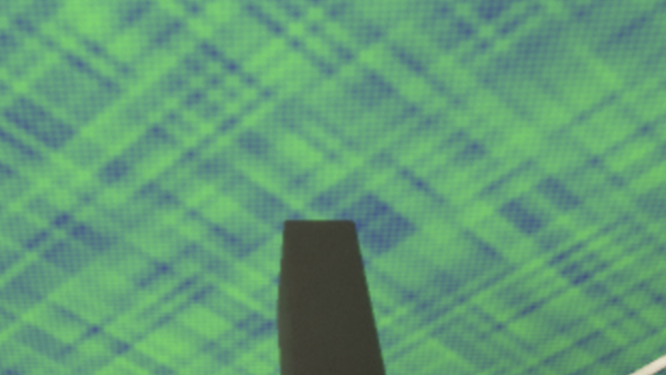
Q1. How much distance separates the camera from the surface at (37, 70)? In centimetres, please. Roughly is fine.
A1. 25 centimeters from the camera.

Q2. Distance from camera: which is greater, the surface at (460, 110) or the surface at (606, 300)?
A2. The surface at (606, 300) lies farther out.

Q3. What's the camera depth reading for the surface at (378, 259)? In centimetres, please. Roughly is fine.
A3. Maybe 30 centimeters.

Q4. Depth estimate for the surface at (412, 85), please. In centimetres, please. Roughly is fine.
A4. About 26 centimeters from the camera.

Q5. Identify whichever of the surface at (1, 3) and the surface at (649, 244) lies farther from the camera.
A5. The surface at (649, 244) sits farther back.

